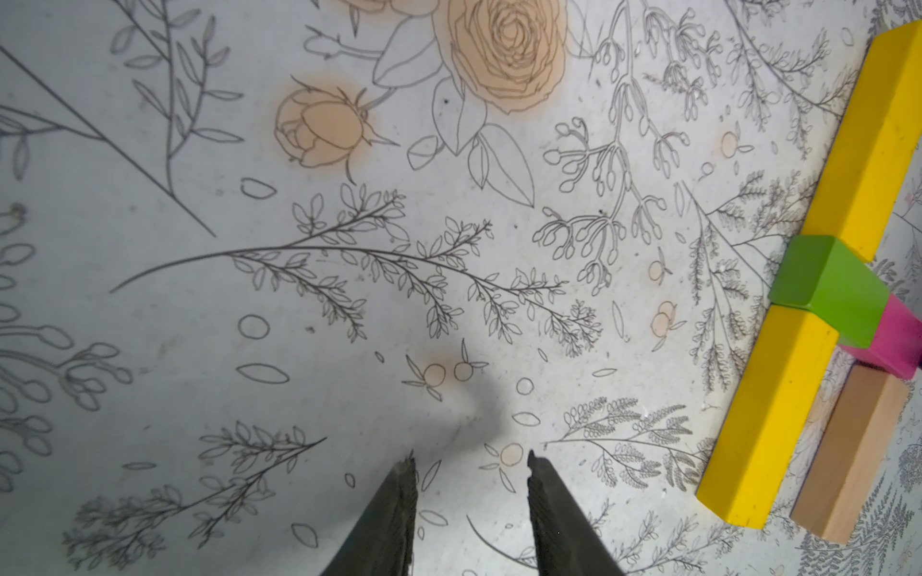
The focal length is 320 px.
the tan wood block near (833, 526) L/R of the fingertips = Right.
the green block near (824, 282) lateral offset from jaws = Right: 150 mm.
Up/down to aim the gripper at the tan wood block near (833, 526) (camera frame) = Down.
alignment offset from the gripper's centerline to the yellow block near (795, 344) = Right: 138 mm and up: 7 mm.
the yellow block near (795, 344) forward distance from tips along the gripper's axis = 48 mm.
